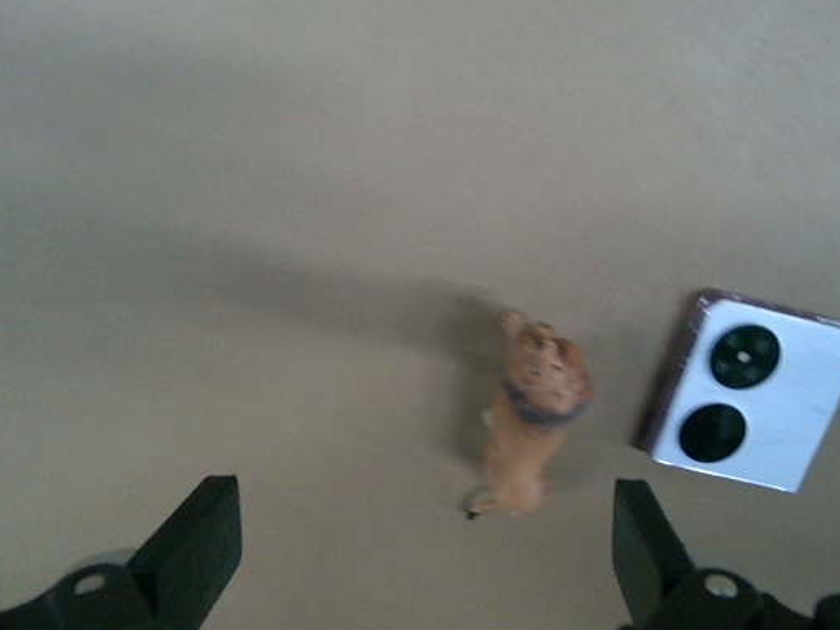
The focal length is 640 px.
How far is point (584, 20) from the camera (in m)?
0.254
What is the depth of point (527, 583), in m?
0.339
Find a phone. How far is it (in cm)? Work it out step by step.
Pixel: (755, 392)
Edge pixels: (661, 359), (830, 422)
Size in pixels = √((830 - 661)² + (422 - 359)²) = 180 px
Real size ≈ 8.1 cm
Depth = focal length · real size / size in pixels = 640 · 8.1 / 180 = 28.8 cm
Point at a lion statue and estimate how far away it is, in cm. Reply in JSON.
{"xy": [529, 410], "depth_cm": 22.9}
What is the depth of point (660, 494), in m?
0.319
